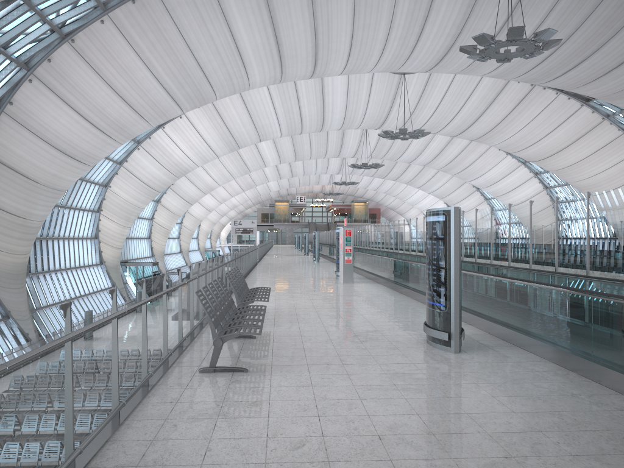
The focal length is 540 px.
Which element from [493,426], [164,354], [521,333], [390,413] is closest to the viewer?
[493,426]

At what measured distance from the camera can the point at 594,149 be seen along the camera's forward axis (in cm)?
4672

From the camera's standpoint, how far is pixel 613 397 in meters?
5.01

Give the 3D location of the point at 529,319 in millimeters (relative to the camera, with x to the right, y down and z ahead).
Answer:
(2915, 1137, 7231)

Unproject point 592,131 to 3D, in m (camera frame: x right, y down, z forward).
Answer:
(23.53, -8.56, 45.32)

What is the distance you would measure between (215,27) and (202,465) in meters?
25.2

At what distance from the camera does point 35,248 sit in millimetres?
34769

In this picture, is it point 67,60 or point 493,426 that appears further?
point 67,60

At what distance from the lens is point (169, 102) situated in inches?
1166

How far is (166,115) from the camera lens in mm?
31265

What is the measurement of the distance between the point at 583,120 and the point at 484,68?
54.3 ft

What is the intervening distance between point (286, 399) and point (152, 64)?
80.9 feet

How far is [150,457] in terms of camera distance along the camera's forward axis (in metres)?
3.64

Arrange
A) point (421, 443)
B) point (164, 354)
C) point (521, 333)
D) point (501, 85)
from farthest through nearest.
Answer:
point (501, 85)
point (521, 333)
point (164, 354)
point (421, 443)

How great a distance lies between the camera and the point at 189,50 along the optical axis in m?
26.4

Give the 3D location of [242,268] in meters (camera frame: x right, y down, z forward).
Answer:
(-2.55, 1.26, 19.77)

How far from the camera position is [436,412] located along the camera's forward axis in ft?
15.0

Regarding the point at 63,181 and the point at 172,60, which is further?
the point at 63,181

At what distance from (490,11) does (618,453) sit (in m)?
27.3

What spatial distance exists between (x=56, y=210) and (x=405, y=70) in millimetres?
25058

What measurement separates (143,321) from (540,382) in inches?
160

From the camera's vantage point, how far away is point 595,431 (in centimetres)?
413
